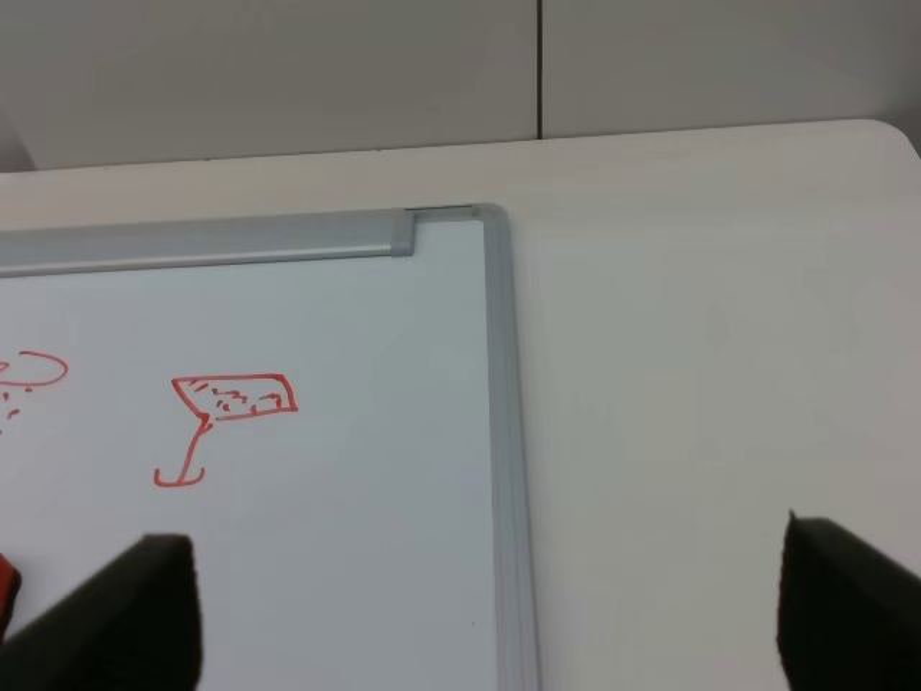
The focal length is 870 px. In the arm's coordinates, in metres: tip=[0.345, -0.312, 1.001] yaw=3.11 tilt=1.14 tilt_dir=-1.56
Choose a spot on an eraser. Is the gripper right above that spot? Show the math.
Eraser: at (5, 583)
Spot straight below the gripper: below the picture
Gap right in the picture ≈ -0.235 m
Gap up in the picture ≈ 0.147 m
Picture right, in the arm's axes = (cos(yaw), sin(yaw)) = (cos(3.11), sin(3.11)) = (-1.000, 0.032)
Picture up, in the arm's axes = (-sin(yaw), cos(yaw)) = (-0.032, -1.000)
Move = gap right * picture right + gap up * picture up = -0.235 * (-1.000, 0.032) + 0.147 * (-0.032, -1.000) = (0.230, -0.155) m
New position = tip + move = (0.345, -0.312) + (0.230, -0.155) = (0.575, -0.467) m
Distance to move = sqrt(0.230^2 + (-0.155)^2) = 0.277 m
Lined up (within 0.02 m)? 0.277 >= 0.02, so no
